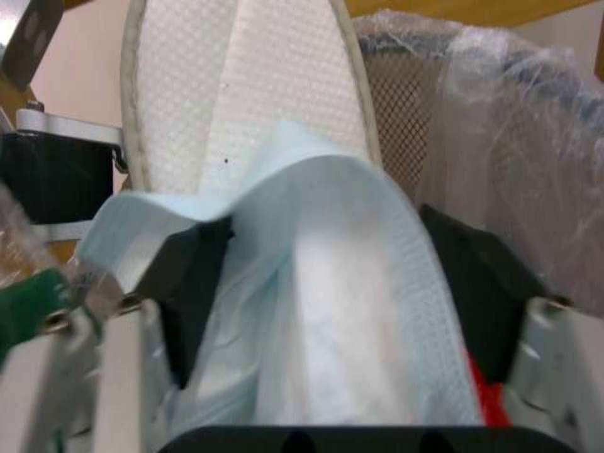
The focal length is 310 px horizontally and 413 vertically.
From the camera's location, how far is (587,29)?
27.6 cm
